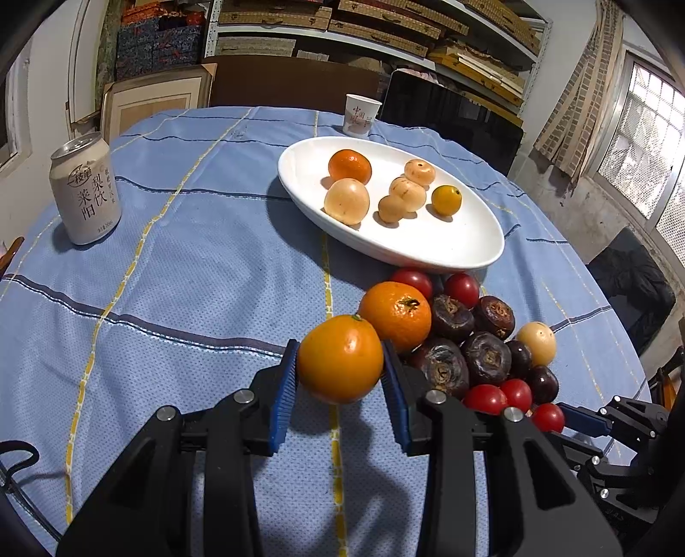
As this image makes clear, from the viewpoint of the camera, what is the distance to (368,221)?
0.793ft

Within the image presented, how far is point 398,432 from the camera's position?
2.90 inches

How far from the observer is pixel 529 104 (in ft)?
3.688

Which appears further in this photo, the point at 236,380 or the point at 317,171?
the point at 317,171

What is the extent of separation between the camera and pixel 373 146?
0.342 m

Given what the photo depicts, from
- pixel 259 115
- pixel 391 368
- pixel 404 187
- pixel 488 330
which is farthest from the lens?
pixel 259 115

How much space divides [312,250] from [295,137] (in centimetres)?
29.7

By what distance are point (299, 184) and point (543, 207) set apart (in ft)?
5.637

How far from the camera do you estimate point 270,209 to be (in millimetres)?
239

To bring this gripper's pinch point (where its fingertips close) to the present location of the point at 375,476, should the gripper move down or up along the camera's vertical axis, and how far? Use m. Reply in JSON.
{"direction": "down", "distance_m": 0.063}

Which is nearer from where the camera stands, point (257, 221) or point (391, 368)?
point (391, 368)

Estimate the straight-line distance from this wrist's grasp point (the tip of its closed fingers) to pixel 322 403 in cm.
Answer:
3.1

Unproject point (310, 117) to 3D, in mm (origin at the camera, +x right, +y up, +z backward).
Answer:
(-65, 374, -510)

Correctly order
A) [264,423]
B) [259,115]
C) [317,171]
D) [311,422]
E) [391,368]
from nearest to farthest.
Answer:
1. [264,423]
2. [391,368]
3. [311,422]
4. [317,171]
5. [259,115]

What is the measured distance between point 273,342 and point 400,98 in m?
1.362

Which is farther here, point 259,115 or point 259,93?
point 259,93

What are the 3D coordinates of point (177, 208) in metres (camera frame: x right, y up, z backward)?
(-0.154, 0.071, -0.211)

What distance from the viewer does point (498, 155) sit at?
1.336 meters

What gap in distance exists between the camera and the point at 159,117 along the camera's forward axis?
1.285 ft

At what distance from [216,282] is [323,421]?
0.114 meters

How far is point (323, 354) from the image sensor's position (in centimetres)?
9.7

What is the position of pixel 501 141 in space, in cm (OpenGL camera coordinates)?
(103.5, 89.7, -126.4)

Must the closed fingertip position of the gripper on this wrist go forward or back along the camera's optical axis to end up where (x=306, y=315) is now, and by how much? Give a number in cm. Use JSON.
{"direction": "forward", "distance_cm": 3.8}

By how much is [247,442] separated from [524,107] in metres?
2.134

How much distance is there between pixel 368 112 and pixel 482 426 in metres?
0.521

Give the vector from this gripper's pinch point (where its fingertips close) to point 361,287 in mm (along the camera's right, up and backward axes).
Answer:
(17, 31, -66)

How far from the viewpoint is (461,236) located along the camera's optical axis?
0.274 meters
